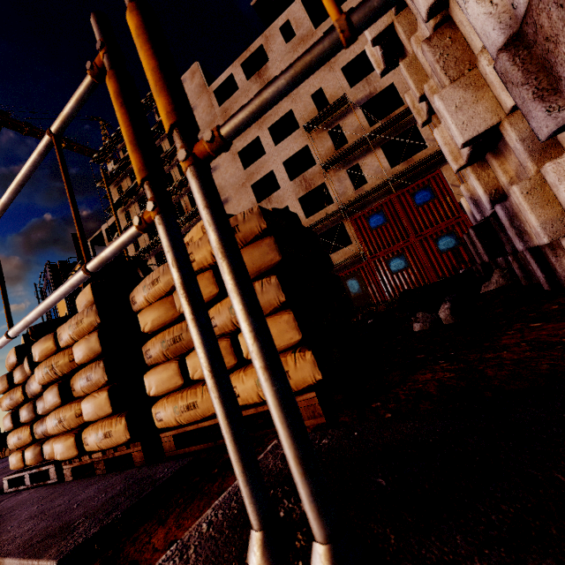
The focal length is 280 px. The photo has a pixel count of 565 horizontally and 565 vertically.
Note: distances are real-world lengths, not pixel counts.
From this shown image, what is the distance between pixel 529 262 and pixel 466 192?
31.9 inches

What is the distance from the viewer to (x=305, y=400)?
52.9 inches

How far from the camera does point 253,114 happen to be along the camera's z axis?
521mm

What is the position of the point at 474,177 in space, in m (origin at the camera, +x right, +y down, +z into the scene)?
(1.50, -0.82, 2.21)

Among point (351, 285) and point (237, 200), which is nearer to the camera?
point (351, 285)

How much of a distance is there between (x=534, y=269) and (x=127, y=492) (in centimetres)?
290

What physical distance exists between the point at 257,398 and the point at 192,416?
0.49 meters

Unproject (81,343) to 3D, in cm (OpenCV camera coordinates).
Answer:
(-143, 44, 201)

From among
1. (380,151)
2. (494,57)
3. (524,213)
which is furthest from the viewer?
(380,151)

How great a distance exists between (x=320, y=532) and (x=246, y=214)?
1341mm

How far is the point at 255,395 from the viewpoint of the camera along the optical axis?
1.47m

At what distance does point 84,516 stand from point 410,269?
1542cm

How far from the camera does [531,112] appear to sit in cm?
106

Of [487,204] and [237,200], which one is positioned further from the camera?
[237,200]

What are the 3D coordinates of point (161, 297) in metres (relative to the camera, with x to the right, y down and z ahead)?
(-0.81, 0.10, 1.88)

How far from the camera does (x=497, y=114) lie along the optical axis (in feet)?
5.50

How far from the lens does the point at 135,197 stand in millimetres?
37219

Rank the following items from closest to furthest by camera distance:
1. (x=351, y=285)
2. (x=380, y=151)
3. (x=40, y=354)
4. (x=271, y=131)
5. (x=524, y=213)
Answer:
(x=524, y=213)
(x=40, y=354)
(x=351, y=285)
(x=380, y=151)
(x=271, y=131)

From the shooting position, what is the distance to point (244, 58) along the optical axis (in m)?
28.8

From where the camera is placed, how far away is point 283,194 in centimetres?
2695

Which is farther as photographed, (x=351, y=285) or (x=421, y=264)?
(x=351, y=285)

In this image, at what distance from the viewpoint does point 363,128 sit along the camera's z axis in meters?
21.7

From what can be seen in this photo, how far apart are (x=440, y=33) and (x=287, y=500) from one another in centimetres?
262
